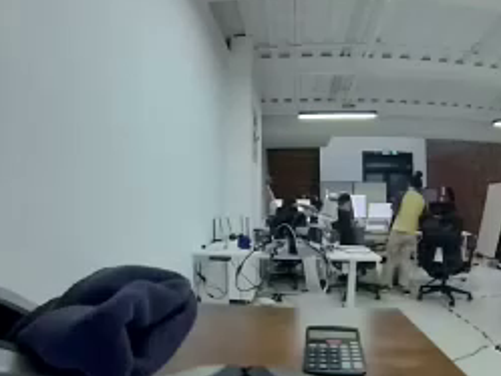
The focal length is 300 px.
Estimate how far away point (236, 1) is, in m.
2.401
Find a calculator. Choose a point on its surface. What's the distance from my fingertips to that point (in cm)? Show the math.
Where the fingertips would meet: pixel (227, 360), depth ≈ 10.7 cm
Calculator: pixel (337, 350), depth ≈ 58.5 cm
Ahead = object depth - fingertip depth = 58.5 - 10.7 = 47.8 cm
Right of the fingertips ≈ 19.4 cm
Down from the fingertips ≈ 22.2 cm
Distance = sqrt(ahead^2 + right^2 + down^2) = sqrt(47.8^2 + 19.4^2 + 22.2^2) = 56.2 cm
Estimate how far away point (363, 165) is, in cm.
472.9
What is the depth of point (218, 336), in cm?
74.0
